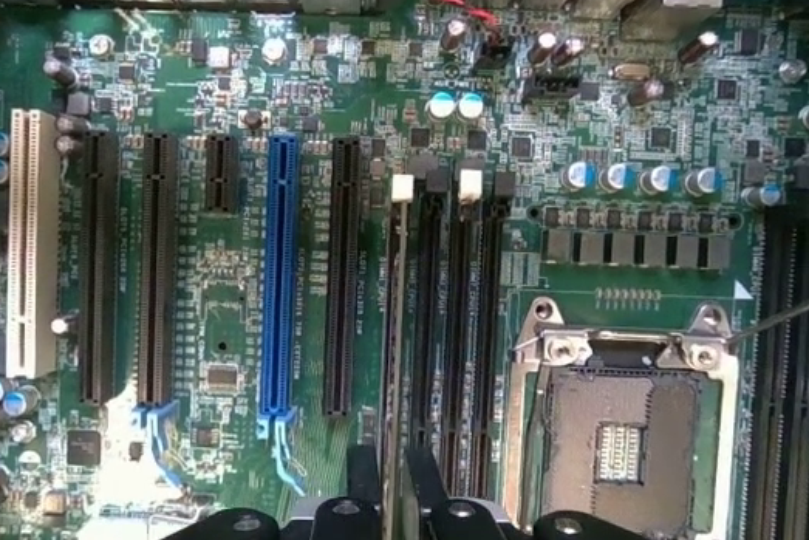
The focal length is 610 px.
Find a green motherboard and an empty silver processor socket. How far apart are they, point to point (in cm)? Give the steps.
Green motherboard: at (220, 307), depth ≈ 20.6 cm
Empty silver processor socket: at (621, 444), depth ≈ 20.2 cm
Difference in the image plane ≈ 14.2 cm
Depth difference = 20.6 - 20.2 = 0.4 cm
Straight-line distance = √(difference in the image plane² + depth difference²) = √(14.2² + 0.4²) = 14.2 cm
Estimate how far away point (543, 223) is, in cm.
20.2
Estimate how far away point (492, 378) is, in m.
0.202
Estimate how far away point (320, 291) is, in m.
0.205
